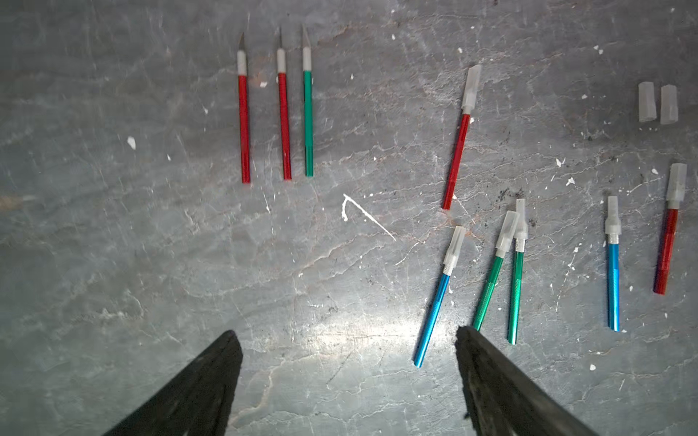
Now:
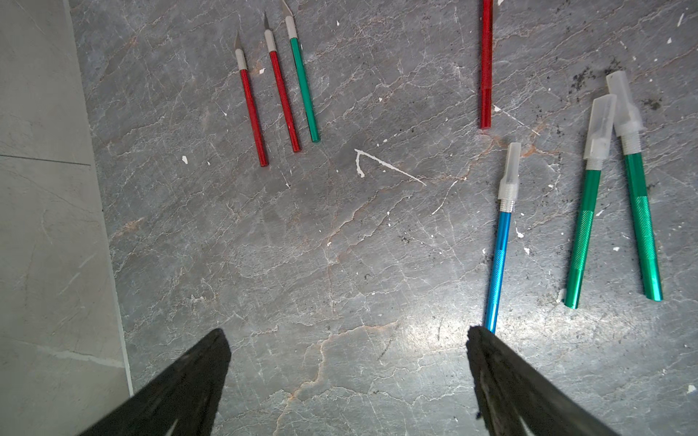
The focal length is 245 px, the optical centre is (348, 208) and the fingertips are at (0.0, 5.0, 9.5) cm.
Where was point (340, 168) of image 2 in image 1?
[327, 207]
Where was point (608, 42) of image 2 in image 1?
[520, 176]
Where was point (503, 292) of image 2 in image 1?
[433, 332]
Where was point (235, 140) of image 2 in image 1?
[212, 143]
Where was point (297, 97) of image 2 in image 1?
[297, 126]
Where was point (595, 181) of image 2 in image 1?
[499, 264]
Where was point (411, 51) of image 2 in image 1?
[407, 129]
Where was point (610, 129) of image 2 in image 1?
[513, 234]
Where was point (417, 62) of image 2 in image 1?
[409, 140]
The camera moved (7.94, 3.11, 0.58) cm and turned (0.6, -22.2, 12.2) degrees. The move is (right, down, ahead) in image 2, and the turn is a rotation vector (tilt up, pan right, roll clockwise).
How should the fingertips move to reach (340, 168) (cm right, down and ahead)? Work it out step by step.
In image 1: (327, 207)
Lens distortion: small
Without the rotation = (327, 207) rotated by (-0.6, 22.2, -12.2) degrees = (424, 204)
Parallax in x = 424 - 340 = 84 px
Pixels from centre = 424 - 348 = 76 px
Depth = (focal length * move right - pixels from centre * move ahead) / parallax = (245 * 7.94 - 76 * 0.58) / 84 = (1945.3 - 44.08) / 84 = 1901.22 / 84 = 22.6 cm
Right of the camera: about -0.7 cm
Down from the camera: about -3.5 cm
Offset = (right, down, depth) - fingertips = (-0.7, -3.5, 22.6) - (0.0, 5.0, 9.5) = (-0.7, -8.5, 13.1) cm
If I closed now, would that point be between the fingertips? no
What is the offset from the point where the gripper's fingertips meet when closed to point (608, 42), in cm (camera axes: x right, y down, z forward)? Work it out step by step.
In image 1: (520, 176)
Lens distortion: small
Without the rotation = (520, 176) rotated by (-0.6, 22.2, -12.2) degrees = (708, 97)
Parallax in x = 708 - 608 = 100 px
Pixels from centre = 708 - 348 = 360 px
Depth = (focal length * move right - pixels from centre * move ahead) / parallax = (245 * 7.94 - 360 * 0.58) / 100 = (1945.3 - 208.8) / 100 = 1736.5 / 100 = 17.4 cm
Right of the camera: about 18.6 cm
Down from the camera: about -11.1 cm
Offset = (right, down, depth) - fingertips = (18.6, -11.1, 17.4) - (0.0, 5.0, 9.5) = (18.6, -16.1, 7.9) cm
If I closed now, would that point be between the fingertips? no
